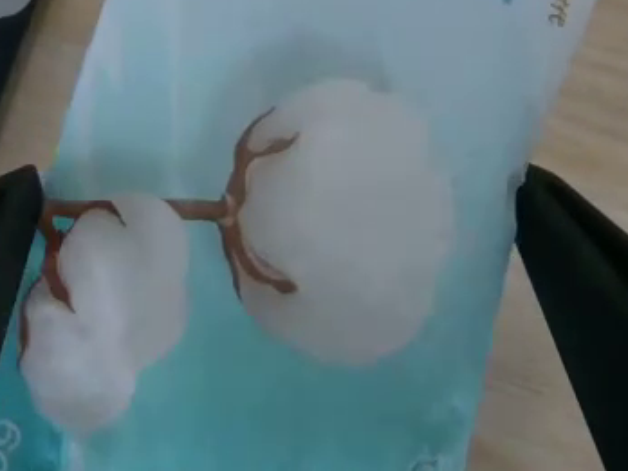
[request] I need to know if the tissue pack at (287, 246) is closer than 8 cm to the camera. Yes or no?
[reply] No.
[request] How far do you reckon the tissue pack at (287, 246) is from the spot at pixel (421, 203)? Tell me briefly.
[reply] I get 2.7 cm.
[request] how far is it the spot at pixel (484, 78) to the spot at pixel (435, 192)
Tell me briefly.
[reply] They're about 2.5 cm apart.
[request] Judge whether the spot at pixel (484, 78) lies more than 6.8 cm away from the camera. Yes or no?
[reply] Yes.
[request] Tell me the distance between the spot at pixel (100, 150) and the spot at pixel (273, 170). Tell me briefly.
[reply] 3.9 cm
[request] Distance from the spot at pixel (369, 125) to the spot at pixel (103, 181)? Tell me briefly.
[reply] Straight line: 5.6 cm.
[request] In this photo, does the spot at pixel (369, 125) lie less than 23 cm from the point the shot was taken from? Yes or no?
[reply] Yes.
